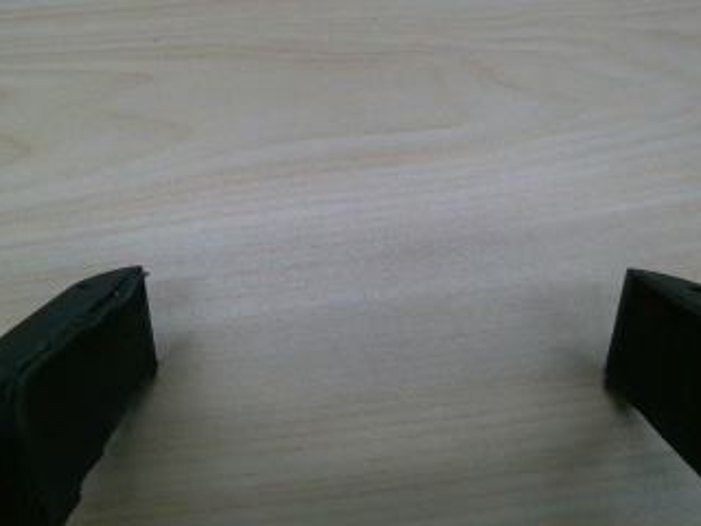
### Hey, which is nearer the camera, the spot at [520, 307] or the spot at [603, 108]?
The spot at [520, 307].

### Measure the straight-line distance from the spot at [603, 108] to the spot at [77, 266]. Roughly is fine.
~14 centimeters.

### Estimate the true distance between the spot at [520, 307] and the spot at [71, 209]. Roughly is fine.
~11 centimeters.

